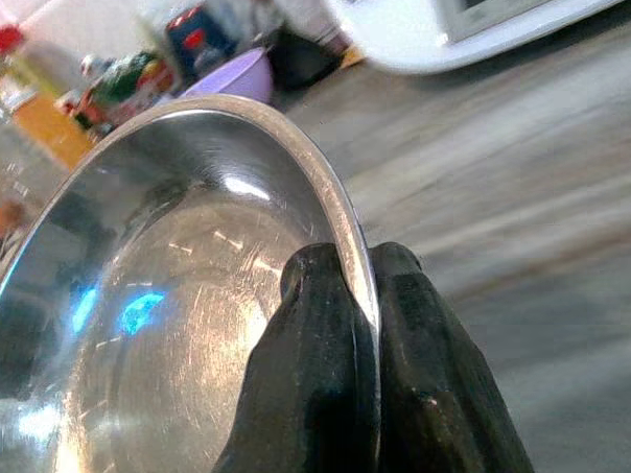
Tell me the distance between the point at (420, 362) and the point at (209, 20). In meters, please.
Close to 0.566 m.

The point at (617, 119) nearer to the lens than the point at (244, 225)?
no

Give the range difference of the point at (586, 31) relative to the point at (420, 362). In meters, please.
The gap is 0.185 m.

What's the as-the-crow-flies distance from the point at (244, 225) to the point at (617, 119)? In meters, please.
Around 0.166 m.

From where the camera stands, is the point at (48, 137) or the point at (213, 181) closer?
The point at (213, 181) is nearer the lens.

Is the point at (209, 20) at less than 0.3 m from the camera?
no

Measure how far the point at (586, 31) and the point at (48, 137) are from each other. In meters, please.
Estimated: 0.547 m.

